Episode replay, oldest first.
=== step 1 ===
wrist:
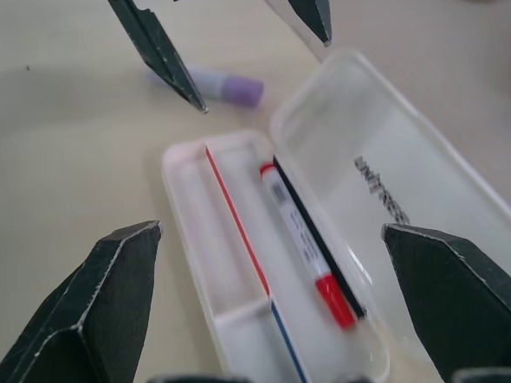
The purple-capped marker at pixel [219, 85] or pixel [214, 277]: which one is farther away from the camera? purple-capped marker at pixel [219, 85]
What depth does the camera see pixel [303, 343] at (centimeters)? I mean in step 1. 20.0
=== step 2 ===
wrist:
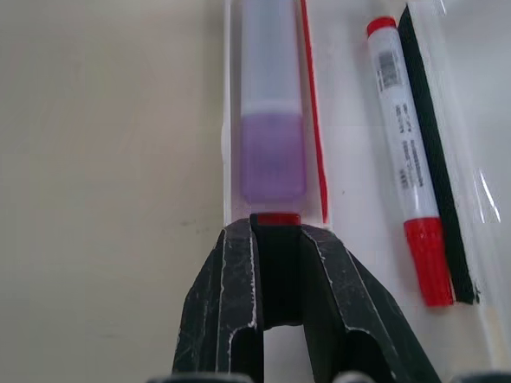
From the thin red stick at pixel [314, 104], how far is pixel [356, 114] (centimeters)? 2.0
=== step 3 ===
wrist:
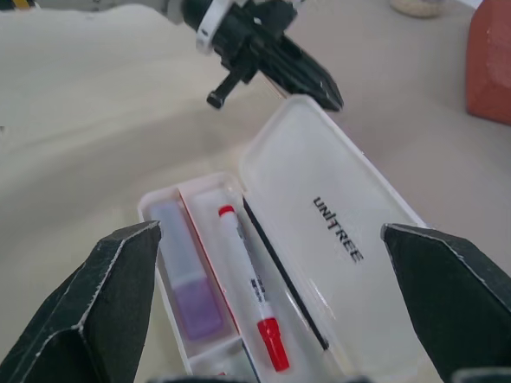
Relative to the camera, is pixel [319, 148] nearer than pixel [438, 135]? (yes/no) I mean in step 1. no
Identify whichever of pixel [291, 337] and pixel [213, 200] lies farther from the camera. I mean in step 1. pixel [213, 200]
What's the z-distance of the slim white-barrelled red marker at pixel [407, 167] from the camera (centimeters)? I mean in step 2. 14.3
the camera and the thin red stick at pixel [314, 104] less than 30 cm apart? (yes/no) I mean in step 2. yes
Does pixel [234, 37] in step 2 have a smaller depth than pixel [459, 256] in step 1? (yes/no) no
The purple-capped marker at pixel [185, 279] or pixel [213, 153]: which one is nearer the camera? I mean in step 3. purple-capped marker at pixel [185, 279]
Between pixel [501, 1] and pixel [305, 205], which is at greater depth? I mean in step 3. pixel [501, 1]
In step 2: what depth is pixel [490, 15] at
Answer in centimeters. 15.1
